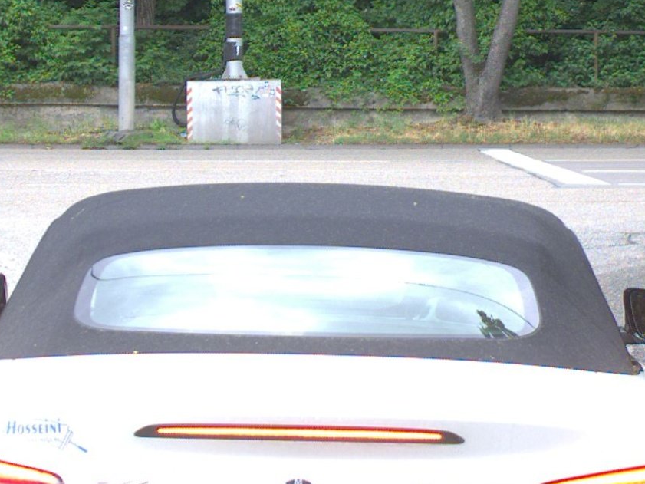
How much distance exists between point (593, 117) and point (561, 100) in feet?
1.85

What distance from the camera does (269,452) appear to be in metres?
4.66

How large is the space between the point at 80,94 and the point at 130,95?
2.53ft

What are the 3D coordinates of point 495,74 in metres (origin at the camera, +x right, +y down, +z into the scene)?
(2.66, -2.55, 40.19)

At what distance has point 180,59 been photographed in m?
41.2

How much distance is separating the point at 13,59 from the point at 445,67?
674 centimetres

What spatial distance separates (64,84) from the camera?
134 ft

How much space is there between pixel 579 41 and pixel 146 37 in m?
6.95

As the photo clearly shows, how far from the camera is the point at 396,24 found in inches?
1674

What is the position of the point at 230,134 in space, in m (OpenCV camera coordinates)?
(-1.37, -1.59, 39.15)

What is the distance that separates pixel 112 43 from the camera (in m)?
41.1

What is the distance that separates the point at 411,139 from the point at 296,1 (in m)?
3.38

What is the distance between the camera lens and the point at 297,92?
39.1 m

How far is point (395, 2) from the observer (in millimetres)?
43543

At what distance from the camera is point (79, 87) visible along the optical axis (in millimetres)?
40816

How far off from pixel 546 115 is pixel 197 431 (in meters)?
36.1

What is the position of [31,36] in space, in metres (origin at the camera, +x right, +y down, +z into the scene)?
(-4.53, -3.18, 40.91)

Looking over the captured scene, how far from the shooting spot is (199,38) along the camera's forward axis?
137ft
